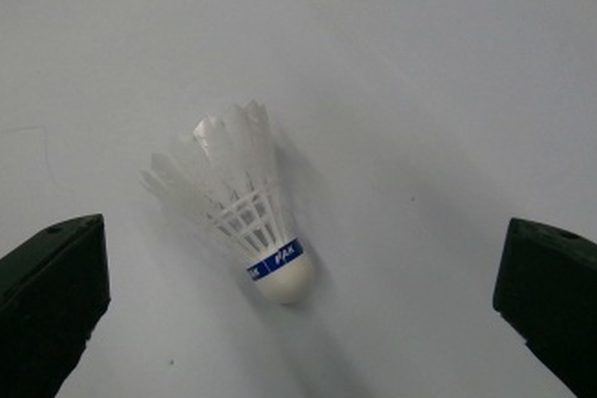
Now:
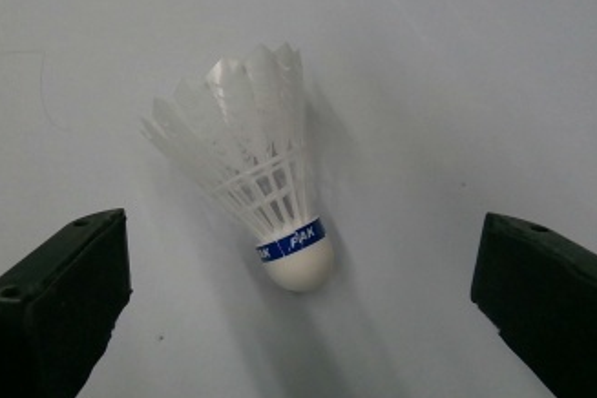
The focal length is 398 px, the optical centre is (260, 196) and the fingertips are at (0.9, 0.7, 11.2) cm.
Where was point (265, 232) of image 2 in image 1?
[253, 255]
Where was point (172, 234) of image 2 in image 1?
[172, 269]
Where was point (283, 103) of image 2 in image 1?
[256, 147]
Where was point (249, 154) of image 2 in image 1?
[232, 190]
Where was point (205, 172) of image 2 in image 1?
[197, 210]
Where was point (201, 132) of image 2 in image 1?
[192, 176]
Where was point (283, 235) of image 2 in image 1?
[268, 255]
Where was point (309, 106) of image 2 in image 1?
[278, 149]
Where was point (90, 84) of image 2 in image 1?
[89, 150]
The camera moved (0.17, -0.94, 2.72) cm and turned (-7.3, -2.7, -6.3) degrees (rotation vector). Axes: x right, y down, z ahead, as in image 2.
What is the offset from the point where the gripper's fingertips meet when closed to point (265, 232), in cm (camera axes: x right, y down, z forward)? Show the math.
Same point in image 1: (253, 255)
Lens distortion: small
Without the rotation = (253, 255) rotated by (7.3, 2.7, 6.3) degrees = (268, 204)
Shift in y = 204 − 232 = -28 px
Pixels from centre = 204 − 196 = 8 px
Depth = (focal length × move down − pixels from centre × move ahead) ÷ shift = (398 × (-0.94) − 8 × 2.72) ÷ (-28) = (-374.12 − 21.76) ÷ (-28) = -395.88 ÷ (-28) = 14.1 cm
Right of the camera = (x − centre x) × depth ÷ focal length = (265 − 260) × 14.1 ÷ 398 = 0.2 cm
Down from the camera = (y − centre y) × depth ÷ focal length = (232 − 196) × 14.1 ÷ 398 = 1.3 cm
Offset = (right, down, depth) − fingertips = (0.2, 1.3, 14.1) − (0.9, 0.7, 11.2) = (-0.7, 0.6, 2.9) cm
Between the fingers? no
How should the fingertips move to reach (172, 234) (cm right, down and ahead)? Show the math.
Same point in image 1: (172, 269)
Lens distortion: small
Without the rotation = (172, 269) rotated by (7.3, 2.7, 6.3) degrees = (188, 208)
Shift in y = 208 − 234 = -26 px
Pixels from centre = 208 − 196 = 12 px
Depth = (focal length × move down − pixels from centre × move ahead) ÷ shift = (398 × (-0.94) − 12 × 2.72) ÷ (-26) = (-374.12 − 32.64) ÷ (-26) = -406.76 ÷ (-26) = 15.6 cm
Right of the camera = (x − centre x) × depth ÷ focal length = (172 − 260) × 15.6 ÷ 398 = -3.4 cm
Down from the camera = (y − centre y) × depth ÷ focal length = (234 − 196) × 15.6 ÷ 398 = 1.5 cm
Offset = (right, down, depth) − fingertips = (-3.4, 1.5, 15.6) − (0.9, 0.7, 11.2) = (-4.3, 0.8, 4.4) cm
Between the fingers? no
